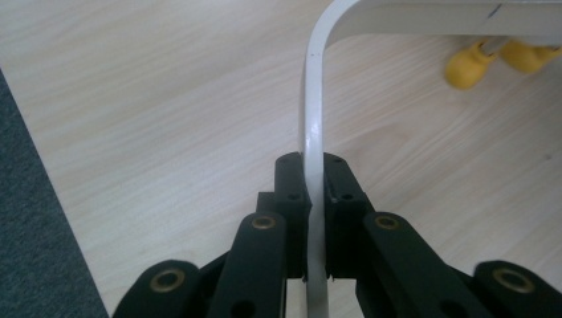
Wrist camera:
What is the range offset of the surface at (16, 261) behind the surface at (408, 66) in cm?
47.7 cm
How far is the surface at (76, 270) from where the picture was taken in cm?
78.1 cm
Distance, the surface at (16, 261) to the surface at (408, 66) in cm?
104.4 cm
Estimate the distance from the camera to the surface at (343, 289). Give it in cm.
22.8 cm
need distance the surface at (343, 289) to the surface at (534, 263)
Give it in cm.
17.8 cm
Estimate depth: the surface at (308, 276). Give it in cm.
8.1 cm
